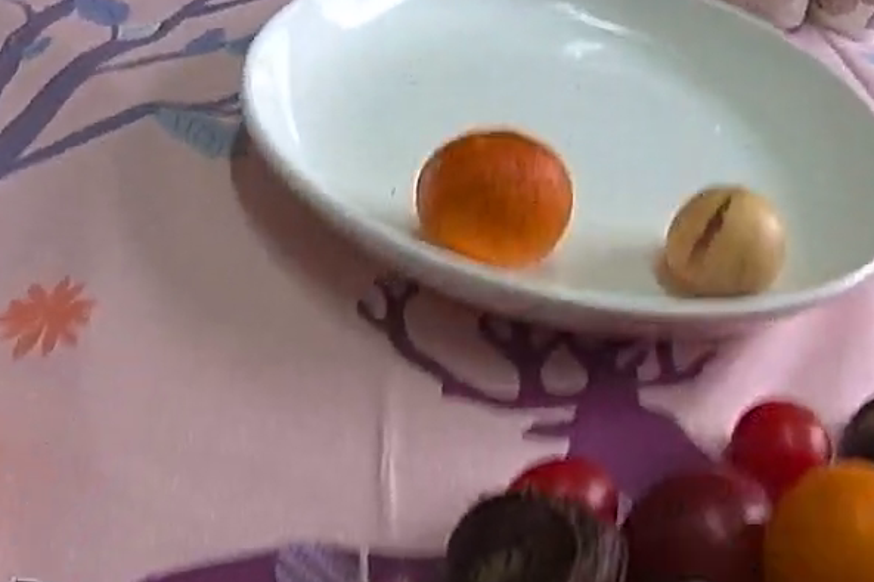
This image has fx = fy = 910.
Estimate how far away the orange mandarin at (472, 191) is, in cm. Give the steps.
Actual span ≈ 4.6 cm
Edge pixels: (418, 180), (572, 213)
Span in pixels = √((572 − 418)² + (213 − 180)²) = 157 px
Distance = focal length × actual span / span in pixels = 910 × 4.6 / 157 = 26.7 cm
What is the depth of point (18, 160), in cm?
33.6
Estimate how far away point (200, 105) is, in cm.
36.3
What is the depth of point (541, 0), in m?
0.41
